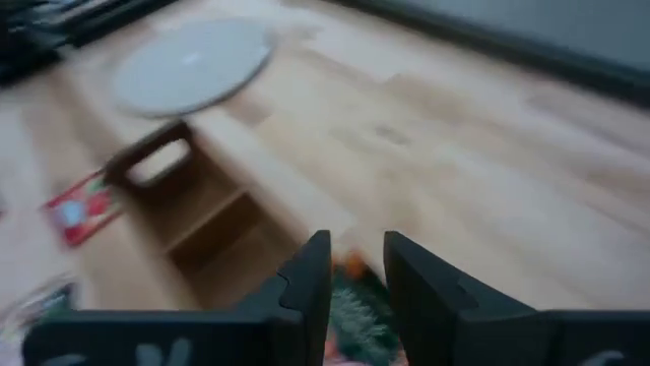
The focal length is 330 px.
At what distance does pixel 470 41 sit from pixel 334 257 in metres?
0.268

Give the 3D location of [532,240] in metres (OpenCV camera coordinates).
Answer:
(0.134, 0.036, 0.212)

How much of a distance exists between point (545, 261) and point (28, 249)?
38.7 centimetres

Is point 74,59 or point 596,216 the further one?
point 74,59

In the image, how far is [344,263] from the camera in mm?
221

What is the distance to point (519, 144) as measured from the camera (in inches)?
10.20

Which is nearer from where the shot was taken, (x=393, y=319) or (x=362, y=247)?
(x=393, y=319)

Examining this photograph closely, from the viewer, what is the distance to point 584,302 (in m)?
0.186

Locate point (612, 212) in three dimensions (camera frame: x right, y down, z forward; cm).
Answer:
(18.8, 1.8, 21.5)

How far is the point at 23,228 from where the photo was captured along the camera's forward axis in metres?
0.286

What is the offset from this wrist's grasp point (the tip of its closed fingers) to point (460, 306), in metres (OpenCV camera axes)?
(0.014, 0.004, -0.049)

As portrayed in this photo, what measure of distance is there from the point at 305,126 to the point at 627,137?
0.839ft

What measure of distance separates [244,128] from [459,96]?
205 mm

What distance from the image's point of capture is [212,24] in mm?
453

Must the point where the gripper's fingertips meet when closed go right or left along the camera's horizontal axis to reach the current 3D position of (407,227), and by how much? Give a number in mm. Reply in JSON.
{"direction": "right", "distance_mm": 47}

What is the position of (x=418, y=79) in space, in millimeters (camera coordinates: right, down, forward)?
(91, -104, 325)

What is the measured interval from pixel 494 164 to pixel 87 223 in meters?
0.333

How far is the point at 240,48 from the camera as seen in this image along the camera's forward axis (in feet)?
1.317

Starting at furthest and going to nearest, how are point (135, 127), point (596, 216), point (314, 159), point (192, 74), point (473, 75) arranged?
point (192, 74), point (135, 127), point (473, 75), point (314, 159), point (596, 216)

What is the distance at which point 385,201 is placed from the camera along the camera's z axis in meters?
0.247

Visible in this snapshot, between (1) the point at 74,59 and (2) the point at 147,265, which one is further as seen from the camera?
(1) the point at 74,59

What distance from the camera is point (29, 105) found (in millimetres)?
413

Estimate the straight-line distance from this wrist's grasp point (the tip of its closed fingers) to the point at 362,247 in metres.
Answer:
0.121

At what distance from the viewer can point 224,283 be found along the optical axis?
0.217 m

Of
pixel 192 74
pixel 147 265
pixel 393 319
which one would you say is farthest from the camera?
pixel 192 74

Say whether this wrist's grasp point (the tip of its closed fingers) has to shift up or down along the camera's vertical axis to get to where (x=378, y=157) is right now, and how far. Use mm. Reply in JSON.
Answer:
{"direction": "up", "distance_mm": 42}

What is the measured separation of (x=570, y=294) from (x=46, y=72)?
0.642 metres
